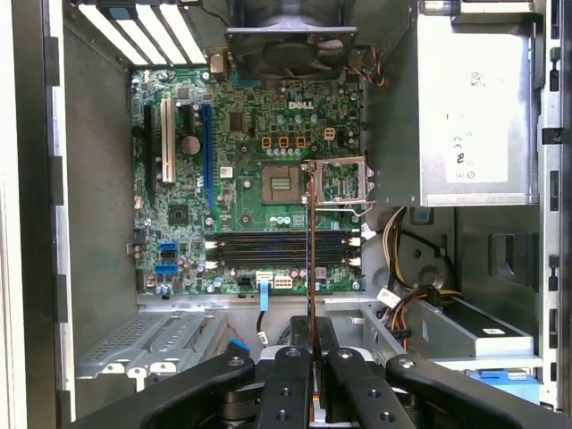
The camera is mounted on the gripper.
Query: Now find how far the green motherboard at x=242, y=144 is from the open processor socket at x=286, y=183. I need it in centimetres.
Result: Roughly 6.3 centimetres.
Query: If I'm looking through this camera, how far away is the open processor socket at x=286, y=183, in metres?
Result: It's about 0.378 metres away.
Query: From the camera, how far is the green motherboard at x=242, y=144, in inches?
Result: 14.8 inches or so.
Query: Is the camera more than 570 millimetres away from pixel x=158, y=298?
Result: No
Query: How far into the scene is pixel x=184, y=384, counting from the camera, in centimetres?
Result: Roughly 9.6 centimetres.
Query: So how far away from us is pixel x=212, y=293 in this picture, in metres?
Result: I'd estimate 0.381 metres.
